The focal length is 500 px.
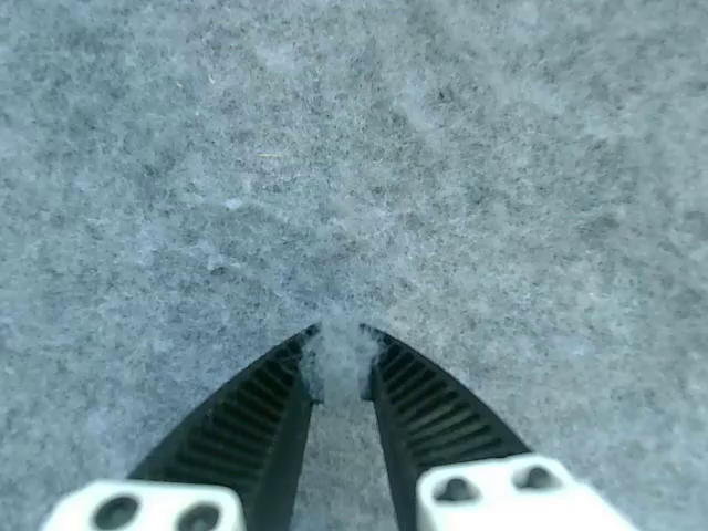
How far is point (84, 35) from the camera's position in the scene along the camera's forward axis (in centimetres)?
13.9

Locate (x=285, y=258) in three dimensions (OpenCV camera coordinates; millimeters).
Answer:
(-18, -2, 133)

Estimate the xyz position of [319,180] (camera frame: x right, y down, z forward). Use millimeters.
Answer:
(-9, -22, 133)

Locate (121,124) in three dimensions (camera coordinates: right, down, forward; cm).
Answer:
(-6.4, -3.8, 13.7)

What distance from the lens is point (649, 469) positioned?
0.411 ft

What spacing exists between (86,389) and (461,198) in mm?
113

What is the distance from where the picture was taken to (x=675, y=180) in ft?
0.416

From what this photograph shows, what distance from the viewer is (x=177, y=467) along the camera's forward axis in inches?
3.16

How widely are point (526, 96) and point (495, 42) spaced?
0.016 m

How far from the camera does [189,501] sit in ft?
0.229

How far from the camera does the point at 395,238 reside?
0.131 m

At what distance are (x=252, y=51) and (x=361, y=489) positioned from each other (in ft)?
0.392

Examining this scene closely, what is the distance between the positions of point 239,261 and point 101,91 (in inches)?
2.40

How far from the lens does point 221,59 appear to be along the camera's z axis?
0.136 meters

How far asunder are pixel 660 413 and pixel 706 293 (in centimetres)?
3.2

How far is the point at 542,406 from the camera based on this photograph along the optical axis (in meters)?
0.128

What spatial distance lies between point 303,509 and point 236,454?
5.5 centimetres

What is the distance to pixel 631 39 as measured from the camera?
0.128m
